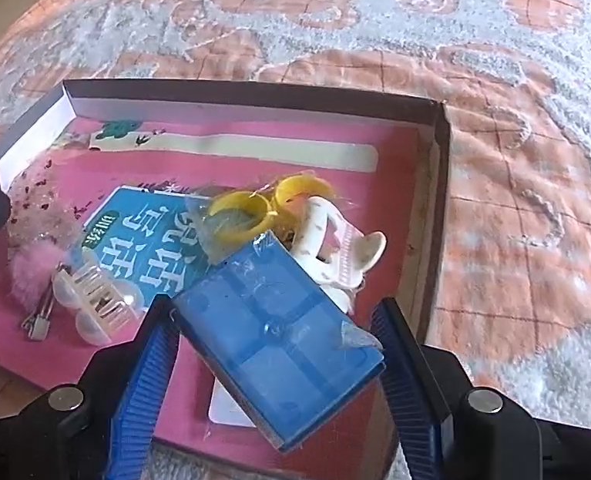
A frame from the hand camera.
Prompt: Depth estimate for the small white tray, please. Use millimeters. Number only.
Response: not in the image

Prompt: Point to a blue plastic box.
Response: [280, 351]

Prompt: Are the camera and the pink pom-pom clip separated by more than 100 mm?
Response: yes

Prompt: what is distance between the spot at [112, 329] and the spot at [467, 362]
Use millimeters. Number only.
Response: 164

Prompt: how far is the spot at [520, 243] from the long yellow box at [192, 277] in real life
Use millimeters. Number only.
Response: not in the image

